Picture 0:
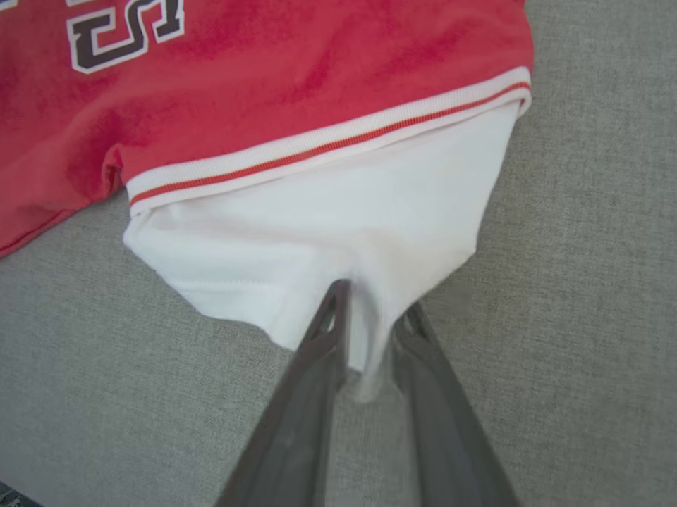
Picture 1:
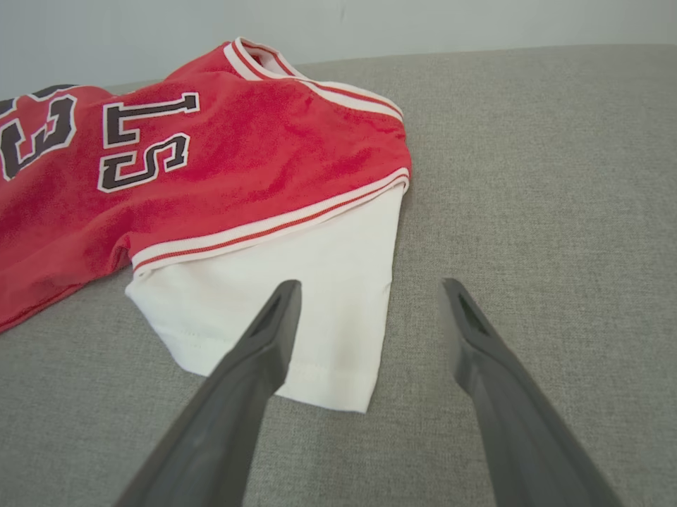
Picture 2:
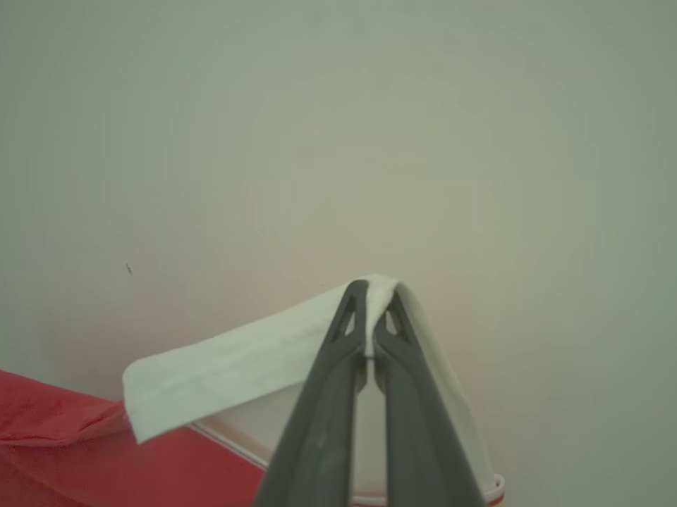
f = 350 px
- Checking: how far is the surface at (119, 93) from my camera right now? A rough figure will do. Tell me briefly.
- Its depth is about 28 centimetres.
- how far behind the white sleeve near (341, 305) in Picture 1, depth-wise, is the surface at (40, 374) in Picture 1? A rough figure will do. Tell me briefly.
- It's 3 centimetres farther away.
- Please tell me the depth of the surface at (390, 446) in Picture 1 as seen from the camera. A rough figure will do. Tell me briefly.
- Approximately 14 centimetres.
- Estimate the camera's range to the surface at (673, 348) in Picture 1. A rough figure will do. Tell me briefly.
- About 14 centimetres from the camera.
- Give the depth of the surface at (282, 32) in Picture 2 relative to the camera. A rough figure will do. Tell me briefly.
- It's roughly 22 centimetres from the lens.
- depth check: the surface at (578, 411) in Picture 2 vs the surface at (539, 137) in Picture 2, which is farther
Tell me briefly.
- It would be the surface at (578, 411) in Picture 2.
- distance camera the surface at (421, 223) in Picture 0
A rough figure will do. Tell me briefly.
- Looks like 12 centimetres.
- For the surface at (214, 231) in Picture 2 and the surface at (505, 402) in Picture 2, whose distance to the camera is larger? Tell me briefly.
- The surface at (214, 231) in Picture 2 is deeper.
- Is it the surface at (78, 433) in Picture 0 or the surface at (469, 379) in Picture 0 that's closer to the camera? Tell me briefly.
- That's the surface at (469, 379) in Picture 0.
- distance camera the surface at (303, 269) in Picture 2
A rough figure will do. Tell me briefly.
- About 23 centimetres from the camera.
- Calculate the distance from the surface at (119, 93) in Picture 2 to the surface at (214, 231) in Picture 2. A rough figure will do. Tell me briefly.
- It comes to 14 centimetres.
